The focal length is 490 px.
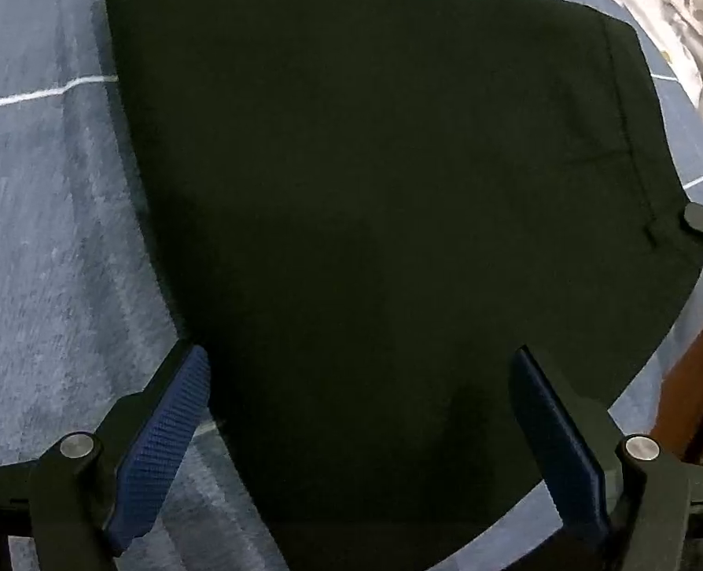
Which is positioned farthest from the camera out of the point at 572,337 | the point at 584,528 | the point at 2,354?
the point at 572,337

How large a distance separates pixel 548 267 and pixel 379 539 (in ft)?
0.400

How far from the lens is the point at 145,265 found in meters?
0.136

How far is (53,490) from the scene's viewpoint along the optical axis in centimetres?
6.1

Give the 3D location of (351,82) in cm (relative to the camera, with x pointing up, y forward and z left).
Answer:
(7.2, 16.1, 0.0)

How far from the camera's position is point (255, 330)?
0.127 m

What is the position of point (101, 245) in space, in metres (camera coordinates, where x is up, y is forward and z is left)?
(0.010, 0.131, 0.075)

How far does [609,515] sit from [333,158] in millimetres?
126

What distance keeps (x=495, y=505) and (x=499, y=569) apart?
39 mm

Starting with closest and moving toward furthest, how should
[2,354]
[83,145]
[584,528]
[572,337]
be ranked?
[584,528] < [2,354] < [83,145] < [572,337]

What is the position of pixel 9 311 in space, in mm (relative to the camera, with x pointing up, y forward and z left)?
(-11, 113, 96)

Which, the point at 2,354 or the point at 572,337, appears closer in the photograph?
the point at 2,354

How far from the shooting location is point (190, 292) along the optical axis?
0.130 metres

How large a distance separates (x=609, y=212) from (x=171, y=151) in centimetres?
20.1

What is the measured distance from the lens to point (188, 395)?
0.101 meters

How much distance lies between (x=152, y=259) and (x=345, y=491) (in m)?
0.088

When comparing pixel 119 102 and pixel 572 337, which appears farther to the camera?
pixel 572 337

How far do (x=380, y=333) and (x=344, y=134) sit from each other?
0.215 feet

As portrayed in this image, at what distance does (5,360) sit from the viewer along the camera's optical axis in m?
0.108

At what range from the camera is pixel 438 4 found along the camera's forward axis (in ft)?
0.620

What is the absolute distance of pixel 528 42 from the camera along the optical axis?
0.211 m

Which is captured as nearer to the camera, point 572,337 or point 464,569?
point 464,569

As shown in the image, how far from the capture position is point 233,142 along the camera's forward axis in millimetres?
137
